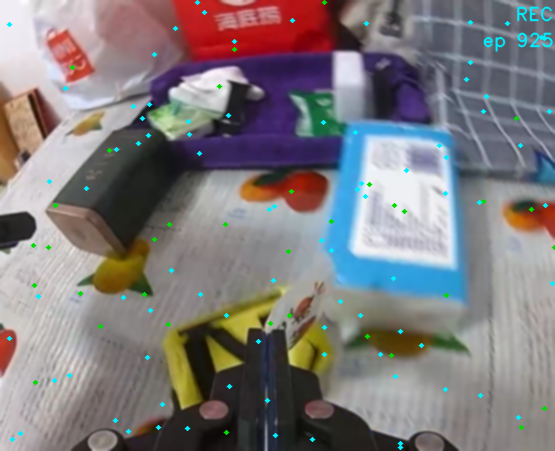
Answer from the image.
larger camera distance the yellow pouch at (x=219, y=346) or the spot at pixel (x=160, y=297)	The spot at pixel (x=160, y=297)
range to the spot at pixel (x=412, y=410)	18.7 cm
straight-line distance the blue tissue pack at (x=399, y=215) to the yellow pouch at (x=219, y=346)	14.1 cm
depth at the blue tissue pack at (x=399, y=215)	21.5 cm
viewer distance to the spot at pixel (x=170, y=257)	30.3 cm
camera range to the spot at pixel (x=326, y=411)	7.5 cm
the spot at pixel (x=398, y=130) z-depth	26.8 cm
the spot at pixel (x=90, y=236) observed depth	29.3 cm
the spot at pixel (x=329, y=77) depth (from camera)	44.7 cm
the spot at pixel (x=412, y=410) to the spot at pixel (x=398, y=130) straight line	20.9 cm
